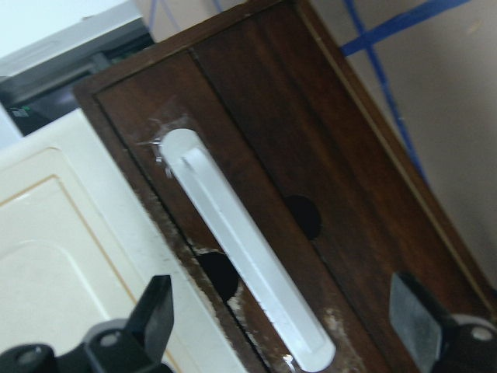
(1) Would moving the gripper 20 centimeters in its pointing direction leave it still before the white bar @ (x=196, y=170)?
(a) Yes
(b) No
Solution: b
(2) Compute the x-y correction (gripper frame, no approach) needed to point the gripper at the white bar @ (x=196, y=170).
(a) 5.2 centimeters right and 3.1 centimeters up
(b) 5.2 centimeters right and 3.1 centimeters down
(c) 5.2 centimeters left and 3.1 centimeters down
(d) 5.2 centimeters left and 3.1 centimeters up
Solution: d
